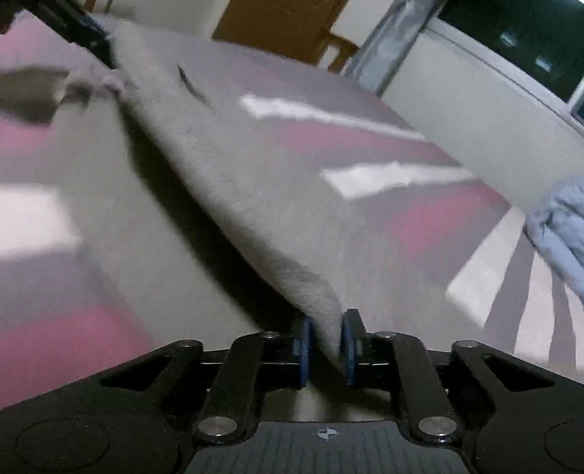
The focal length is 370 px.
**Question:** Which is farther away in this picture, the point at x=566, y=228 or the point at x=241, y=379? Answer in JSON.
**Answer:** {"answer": "point at x=566, y=228"}

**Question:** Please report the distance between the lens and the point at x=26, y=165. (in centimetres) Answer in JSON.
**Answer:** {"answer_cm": 19.0}

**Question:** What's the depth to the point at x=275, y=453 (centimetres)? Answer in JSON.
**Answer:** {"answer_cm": 5.2}

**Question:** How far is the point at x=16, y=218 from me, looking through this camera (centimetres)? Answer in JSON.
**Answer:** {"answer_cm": 15.6}

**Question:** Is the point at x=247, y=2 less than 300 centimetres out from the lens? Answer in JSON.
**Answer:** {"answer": true}

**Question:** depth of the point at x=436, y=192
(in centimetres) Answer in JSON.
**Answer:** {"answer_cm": 61.1}

